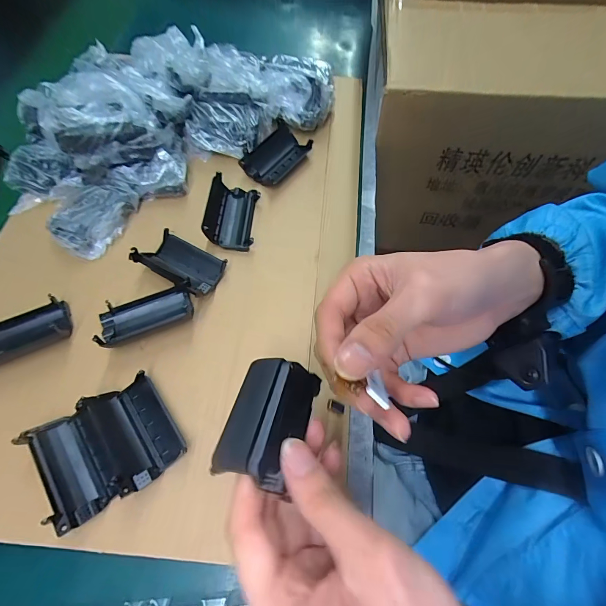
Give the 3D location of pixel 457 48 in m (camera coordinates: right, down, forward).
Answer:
(0.191, -0.315, 0.409)

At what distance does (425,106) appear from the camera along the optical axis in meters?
0.327

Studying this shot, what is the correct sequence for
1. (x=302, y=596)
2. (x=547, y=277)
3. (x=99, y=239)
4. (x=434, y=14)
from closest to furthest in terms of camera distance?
(x=302, y=596) → (x=547, y=277) → (x=99, y=239) → (x=434, y=14)

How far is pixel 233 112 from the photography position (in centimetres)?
34.4

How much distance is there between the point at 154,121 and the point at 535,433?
46.6cm

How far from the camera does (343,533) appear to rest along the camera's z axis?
0.144m

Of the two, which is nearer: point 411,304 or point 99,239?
point 411,304

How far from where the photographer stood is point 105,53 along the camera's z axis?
386mm

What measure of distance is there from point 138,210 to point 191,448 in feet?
0.771

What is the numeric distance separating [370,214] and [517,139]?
17.6cm

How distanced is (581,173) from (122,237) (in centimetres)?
50.5

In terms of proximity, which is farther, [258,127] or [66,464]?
[258,127]

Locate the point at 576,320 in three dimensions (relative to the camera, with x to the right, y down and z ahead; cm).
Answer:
(19.9, 1.3, 24.2)

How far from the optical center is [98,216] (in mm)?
303

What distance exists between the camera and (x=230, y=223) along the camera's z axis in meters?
0.327

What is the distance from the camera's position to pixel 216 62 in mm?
346

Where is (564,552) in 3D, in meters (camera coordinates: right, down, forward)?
(0.210, 0.200, 0.266)

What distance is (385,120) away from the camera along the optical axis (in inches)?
13.57

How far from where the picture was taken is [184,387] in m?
0.264

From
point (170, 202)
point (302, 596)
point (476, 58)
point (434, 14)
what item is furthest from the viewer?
point (476, 58)

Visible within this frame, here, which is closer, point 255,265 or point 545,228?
point 545,228

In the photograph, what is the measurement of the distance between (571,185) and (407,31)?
26.9 cm

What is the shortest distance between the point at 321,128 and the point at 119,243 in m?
0.253
